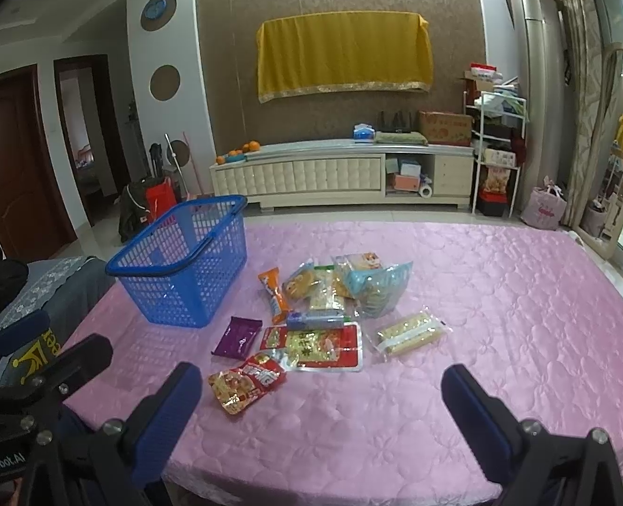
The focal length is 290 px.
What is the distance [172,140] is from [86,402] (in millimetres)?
2141

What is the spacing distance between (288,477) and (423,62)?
201.7 cm

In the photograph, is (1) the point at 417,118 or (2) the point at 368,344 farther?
(1) the point at 417,118

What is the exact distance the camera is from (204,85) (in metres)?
1.745

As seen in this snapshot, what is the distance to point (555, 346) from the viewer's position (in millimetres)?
276

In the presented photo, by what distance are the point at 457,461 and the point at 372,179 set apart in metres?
1.604

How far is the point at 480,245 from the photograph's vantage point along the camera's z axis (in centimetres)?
50.7

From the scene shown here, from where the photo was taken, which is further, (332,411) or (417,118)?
(417,118)

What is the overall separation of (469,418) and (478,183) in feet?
5.846

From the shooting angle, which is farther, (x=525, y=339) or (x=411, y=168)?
(x=411, y=168)

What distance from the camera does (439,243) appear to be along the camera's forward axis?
0.528 meters

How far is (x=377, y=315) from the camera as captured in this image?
1.235ft

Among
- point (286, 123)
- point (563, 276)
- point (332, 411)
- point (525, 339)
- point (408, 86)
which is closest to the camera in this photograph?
point (332, 411)

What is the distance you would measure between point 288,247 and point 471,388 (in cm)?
50.3

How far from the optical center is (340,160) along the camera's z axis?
161.5cm

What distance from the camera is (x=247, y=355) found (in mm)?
337

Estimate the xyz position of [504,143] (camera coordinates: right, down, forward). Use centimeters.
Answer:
(111.5, -68.4, 132.2)

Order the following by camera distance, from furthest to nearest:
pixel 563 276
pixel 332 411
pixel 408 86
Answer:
1. pixel 408 86
2. pixel 563 276
3. pixel 332 411

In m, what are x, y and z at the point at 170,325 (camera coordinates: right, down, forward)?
(-0.222, 0.107, 0.398)

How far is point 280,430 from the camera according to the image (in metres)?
0.246

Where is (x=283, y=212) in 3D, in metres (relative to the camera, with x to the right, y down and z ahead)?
(-0.177, -0.261, 1.820)

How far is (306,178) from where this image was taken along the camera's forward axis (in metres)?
1.701

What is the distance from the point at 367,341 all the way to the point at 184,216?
42.3 cm
